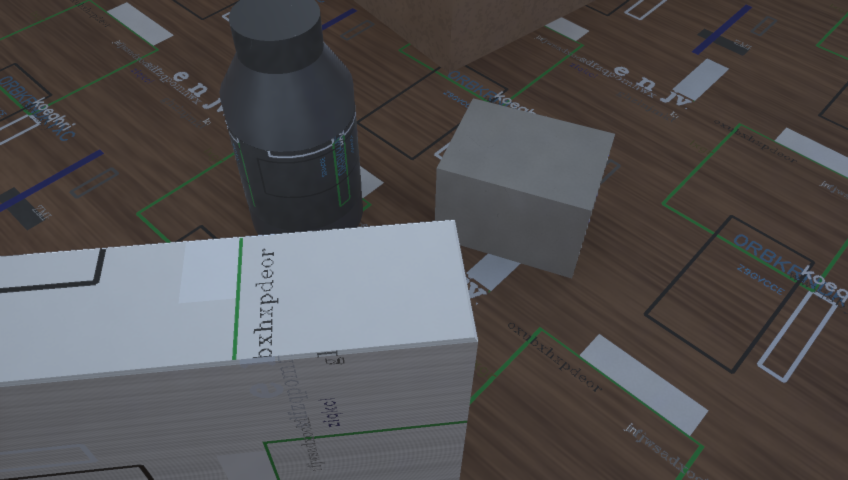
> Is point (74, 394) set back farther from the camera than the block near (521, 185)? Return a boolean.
False
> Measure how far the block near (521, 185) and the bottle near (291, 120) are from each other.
Approximately 87 mm.
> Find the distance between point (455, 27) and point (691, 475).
Approximately 230 mm.
